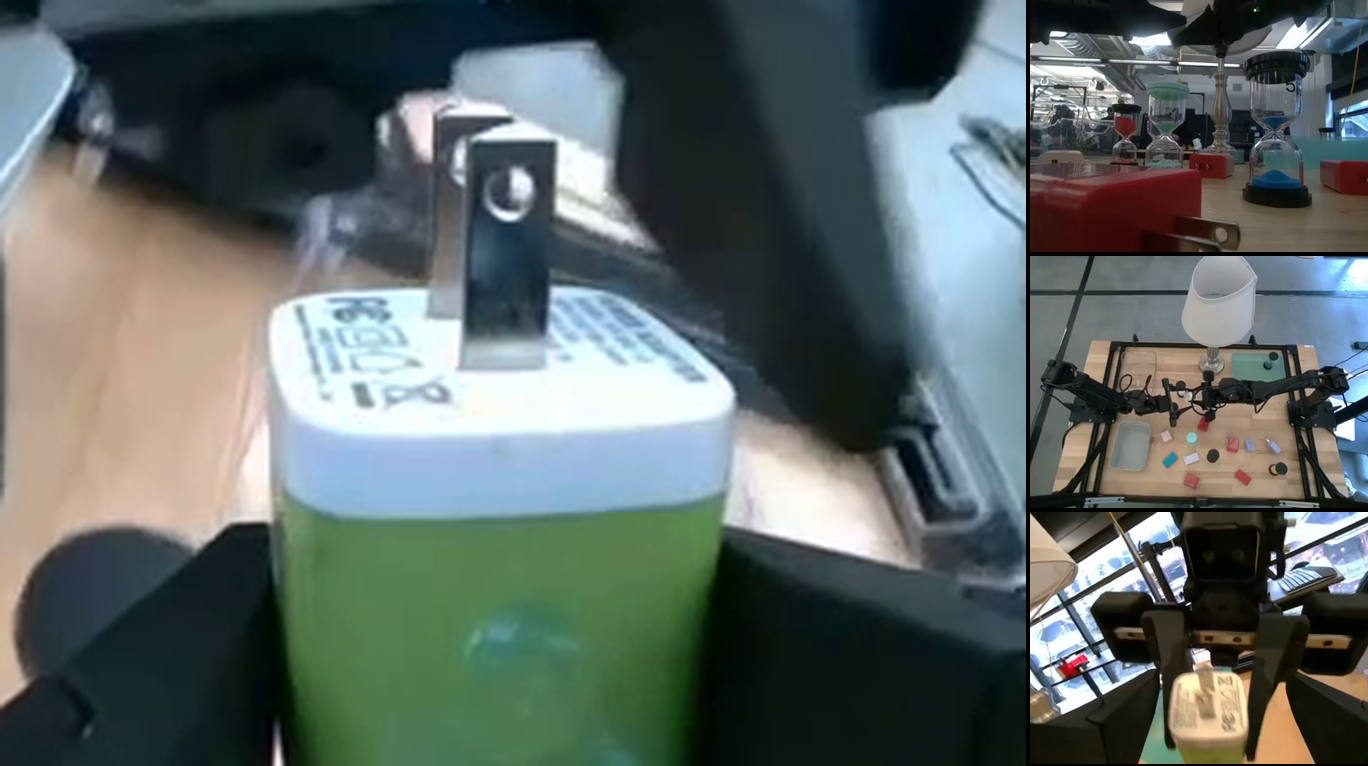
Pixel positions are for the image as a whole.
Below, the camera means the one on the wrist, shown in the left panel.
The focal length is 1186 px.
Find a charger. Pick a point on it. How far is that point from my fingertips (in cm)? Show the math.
Where the fingertips would meet: pixel (483, 578), depth ≈ 10.9 cm
Charger: pixel (493, 709), depth ≈ 8.3 cm
Forward = object depth − fingertip depth = 8.3 − 10.9 = -2.6 cm
Right of the fingertips ≈ -0.2 cm
Down from the fingertips ≈ 0.5 cm
Straight-line distance = √(forward² + right² + down²) = √((-2.6)² + (-0.2)² + 0.5²) = 2.7 cm
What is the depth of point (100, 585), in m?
0.23
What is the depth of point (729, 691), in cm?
8.7
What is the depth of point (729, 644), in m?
0.09
